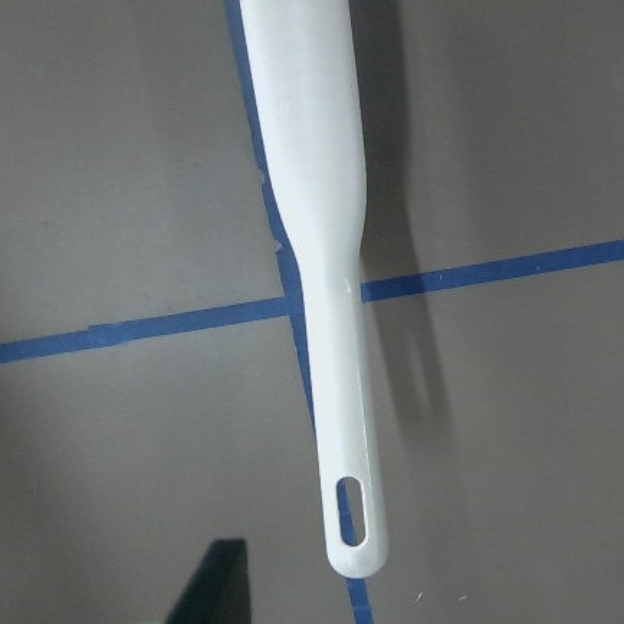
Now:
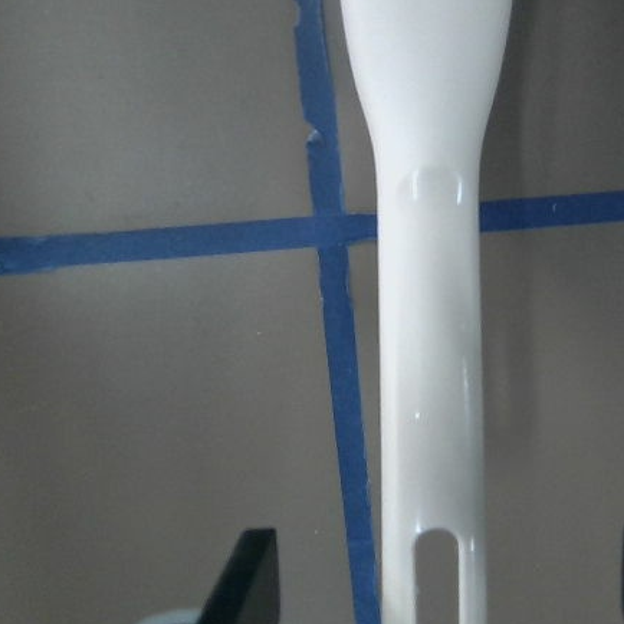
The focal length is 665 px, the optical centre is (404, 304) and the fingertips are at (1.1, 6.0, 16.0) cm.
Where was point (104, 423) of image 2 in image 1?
[164, 440]
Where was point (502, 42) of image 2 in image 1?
[363, 194]
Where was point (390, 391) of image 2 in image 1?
[318, 401]
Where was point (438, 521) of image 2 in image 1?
[348, 472]
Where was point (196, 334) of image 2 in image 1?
[218, 377]
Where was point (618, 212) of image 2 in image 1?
[485, 276]
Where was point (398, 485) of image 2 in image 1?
[326, 453]
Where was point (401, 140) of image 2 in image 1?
[312, 261]
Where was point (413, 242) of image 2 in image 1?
[323, 317]
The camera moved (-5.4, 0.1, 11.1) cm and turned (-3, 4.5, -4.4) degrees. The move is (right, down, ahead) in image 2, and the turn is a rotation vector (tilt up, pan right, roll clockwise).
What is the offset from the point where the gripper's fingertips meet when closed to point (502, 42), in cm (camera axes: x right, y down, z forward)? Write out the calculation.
Same point in image 1: (363, 194)
Lens distortion: small
Without the rotation = (363, 194) rotated by (3, -4.5, 4.4) degrees = (320, 152)
Disparity in x = 320 - 502 = -182 px
Pixels from centre = 320 - 404 = -84 px
Depth = (focal length * move right - pixels from centre * move ahead) / disparity = (665 * (-5.4) - (-84) * 11.1) / (-182) = (-3591 - (-932.4)) / (-182) = -2658.6 / (-182) = 14.6 cm
Right of the camera = (x - centre x) * depth / focal length = (502 - 404) * 14.6 / 665 = 2.2 cm
Down from the camera = (y - centre y) * depth / focal length = (42 - 304) * 14.6 / 665 = -5.8 cm
From the fingertips = (right, down, depth) - fingertips = (2.2, -5.8, 14.6) - (1.1, 6.0, 16.0) = (1.1, -11.8, -1.4) cm
Would the fingertips close on that exact spot? no
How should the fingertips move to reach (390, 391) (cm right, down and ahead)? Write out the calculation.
Same point in image 1: (318, 401)
Lens distortion: small
Without the rotation = (318, 401) rotated by (3, -4.5, 4.4) degrees = (259, 358)
Disparity in x = 259 - 390 = -131 px
Pixels from centre = 259 - 404 = -145 px
Depth = (focal length * move right - pixels from centre * move ahead) / disparity = (665 * (-5.4) - (-145) * 11.1) / (-131) = (-3591 - (-1609.5)) / (-131) = -1981.5 / (-131) = 15.1 cm
Right of the camera = (x - centre x) * depth / focal length = (390 - 404) * 15.1 / 665 = -0.3 cm
Down from the camera = (y - centre y) * depth / focal length = (391 - 304) * 15.1 / 665 = 2.0 cm
From the fingertips = (right, down, depth) - fingertips = (-0.3, 2.0, 15.1) - (1.1, 6.0, 16.0) = (-1.4, -4.0, -0.9) cm
Would the fingertips close on that exact spot? no
